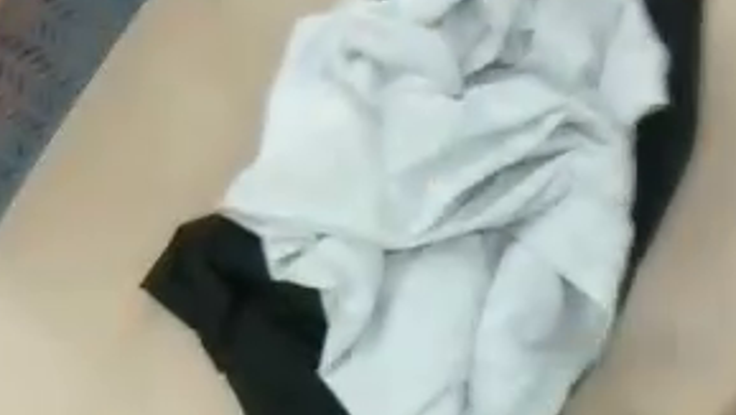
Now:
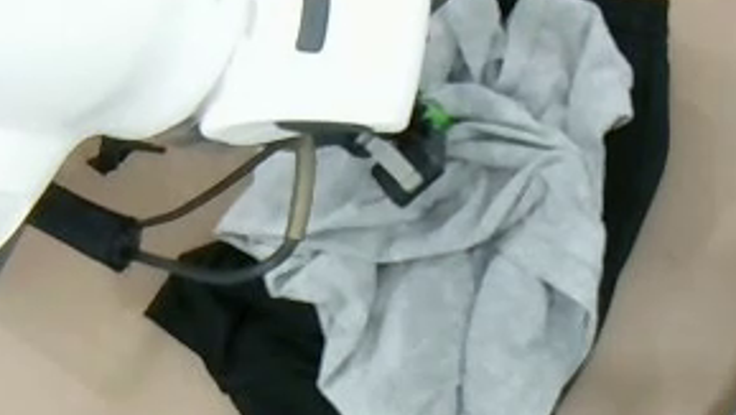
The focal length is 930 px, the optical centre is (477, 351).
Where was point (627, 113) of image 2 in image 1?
[660, 101]
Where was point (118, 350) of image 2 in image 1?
[111, 323]
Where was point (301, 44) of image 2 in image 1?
moved
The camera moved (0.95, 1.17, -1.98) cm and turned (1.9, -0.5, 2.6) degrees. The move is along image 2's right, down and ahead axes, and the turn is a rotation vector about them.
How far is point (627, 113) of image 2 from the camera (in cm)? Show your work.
Match in image 1: (660, 101)
Lens distortion: too large to triangulate
Estimated depth ≈ 46.8 cm
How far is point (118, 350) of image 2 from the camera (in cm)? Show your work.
Match in image 1: (111, 323)
Lens distortion: too large to triangulate
Estimated depth ≈ 56.1 cm
